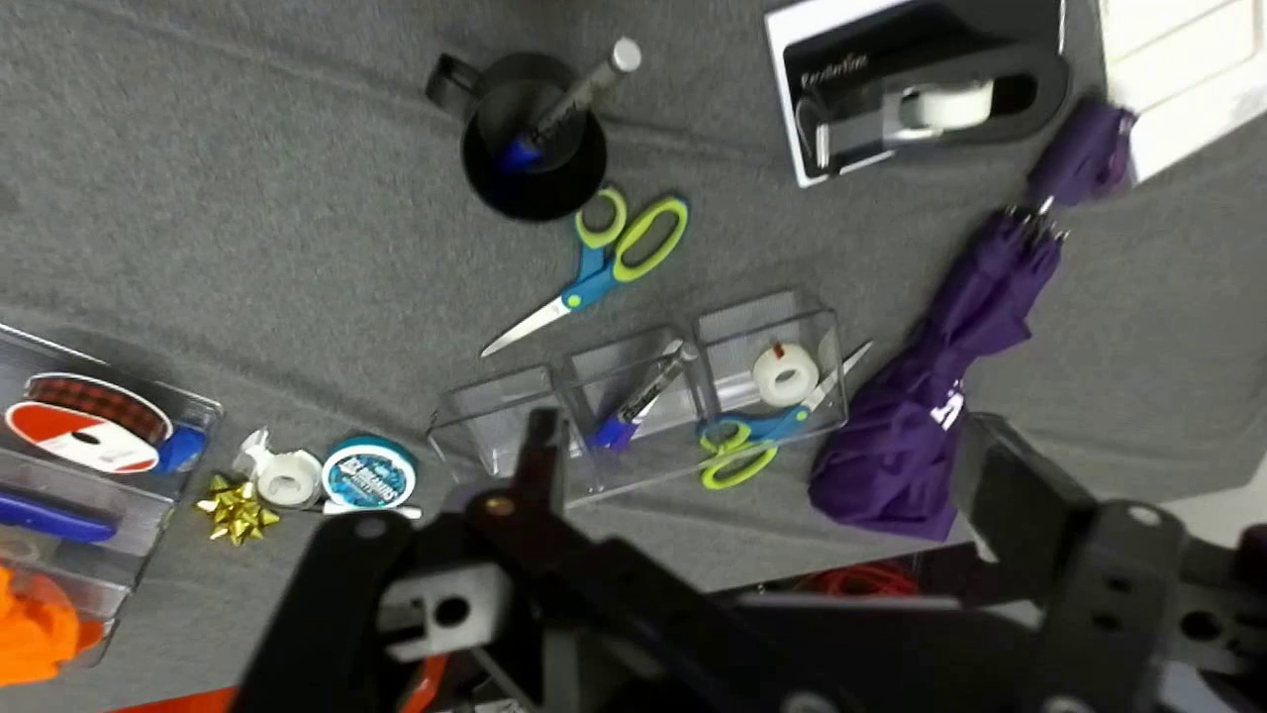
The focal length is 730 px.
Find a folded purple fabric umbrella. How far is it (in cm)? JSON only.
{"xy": [896, 436], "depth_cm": 64.9}
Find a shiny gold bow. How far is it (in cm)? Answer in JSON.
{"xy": [236, 509], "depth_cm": 63.4}
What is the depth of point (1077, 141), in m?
0.546
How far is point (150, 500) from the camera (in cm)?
60.9
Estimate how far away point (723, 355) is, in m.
0.634
